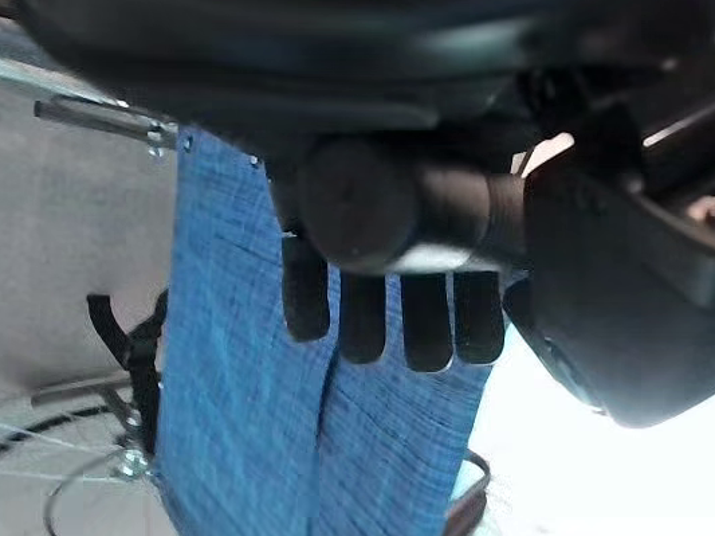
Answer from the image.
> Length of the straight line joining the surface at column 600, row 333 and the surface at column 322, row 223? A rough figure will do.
Around 2 inches.
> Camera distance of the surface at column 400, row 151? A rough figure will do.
Estimated at 3 inches.
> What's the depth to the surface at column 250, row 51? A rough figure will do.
2 inches.
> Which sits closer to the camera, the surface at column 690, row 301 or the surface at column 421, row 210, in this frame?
Pretty sure it's the surface at column 690, row 301.
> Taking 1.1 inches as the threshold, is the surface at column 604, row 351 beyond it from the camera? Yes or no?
yes
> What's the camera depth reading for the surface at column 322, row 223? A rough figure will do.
It's roughly 3 inches from the lens.
